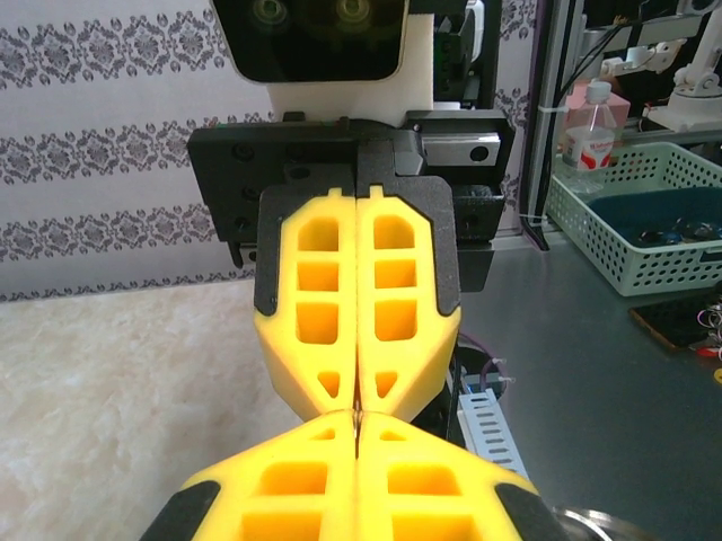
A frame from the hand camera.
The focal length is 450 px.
Is point x=292, y=294 located more distant from the camera compared to the green basket at x=632, y=220? (Y/N)
Answer: N
How far is the bottle at x=589, y=125 from the green basket at x=632, y=220? I need it in inches. Answer in a sentence.
Answer: Taking depth into account, the bottle at x=589, y=125 and the green basket at x=632, y=220 are 6.6 in apart.
So how far away from us is the bottle at x=589, y=125 in this picture? I need it in inches. Answer in a sentence.
Answer: Looking through the camera, the bottle at x=589, y=125 is about 26.1 in away.
Is it more than 40 in from the camera to point x=82, y=133? (Y/N)
Answer: N
